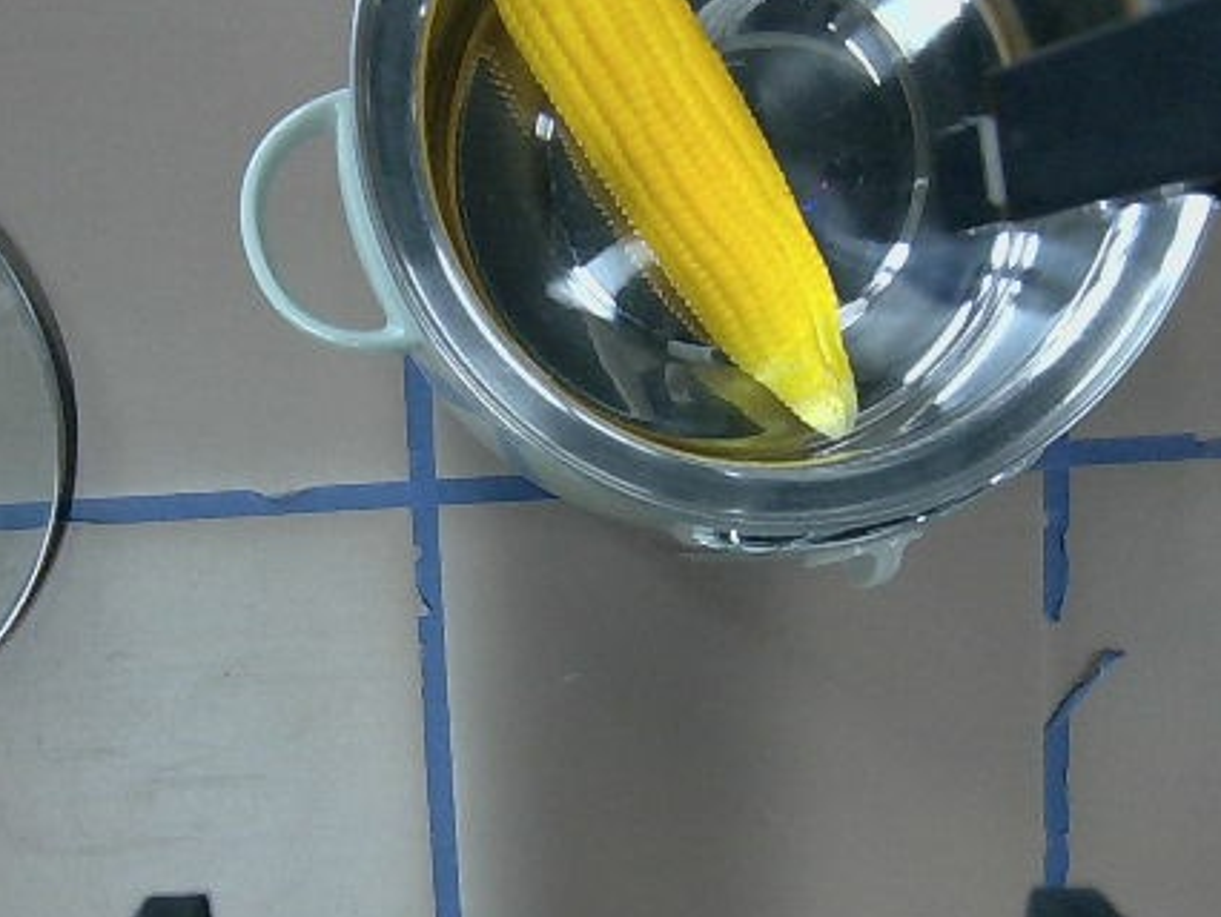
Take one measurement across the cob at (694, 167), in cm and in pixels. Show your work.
True size ≈ 4.7 cm
Opposite edges: (624, 212), (757, 128)
Apparent size = sqrt((757 - 624)^2 + (212 - 128)^2) = 157 px
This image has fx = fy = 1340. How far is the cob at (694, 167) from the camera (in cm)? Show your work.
Depth = focal length * true size / apparent size = 1340 * 4.7 / 157 = 40.1 cm
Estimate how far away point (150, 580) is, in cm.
50.5
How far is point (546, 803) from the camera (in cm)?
52.0
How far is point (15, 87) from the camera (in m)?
0.483
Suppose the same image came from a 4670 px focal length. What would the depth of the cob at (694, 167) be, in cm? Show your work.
Depth = focal length * true size / apparent size = 4670 * 4.7 / 157 = 139.8 cm
